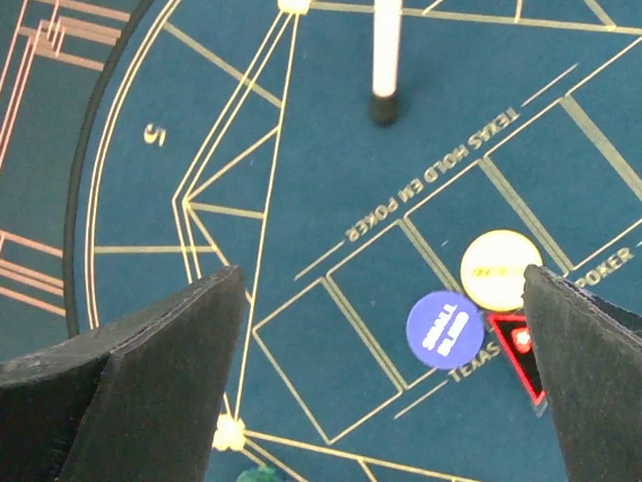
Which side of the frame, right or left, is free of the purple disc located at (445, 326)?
left

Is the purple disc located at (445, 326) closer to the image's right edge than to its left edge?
yes

